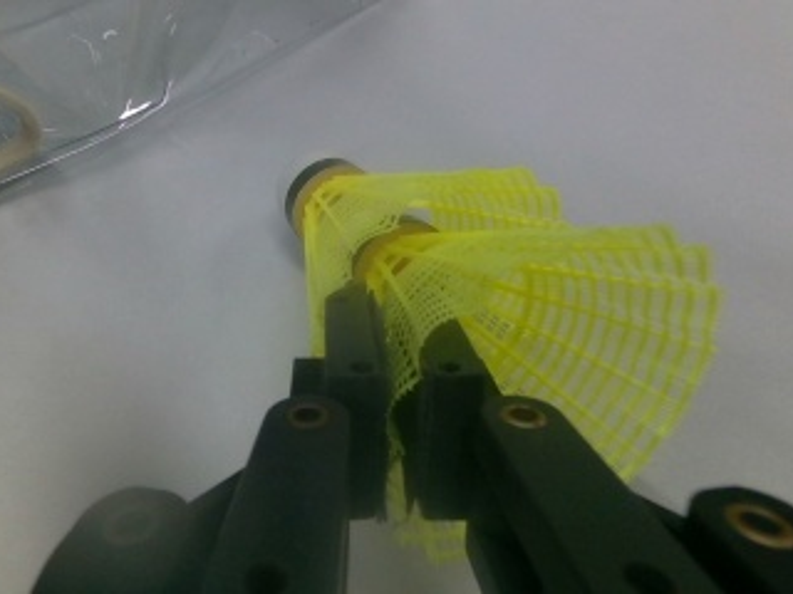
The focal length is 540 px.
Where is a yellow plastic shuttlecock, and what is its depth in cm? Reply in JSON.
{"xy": [581, 303], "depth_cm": 12.2}
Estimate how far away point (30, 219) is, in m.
0.190
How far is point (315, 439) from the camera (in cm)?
6.5
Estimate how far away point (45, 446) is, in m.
0.142
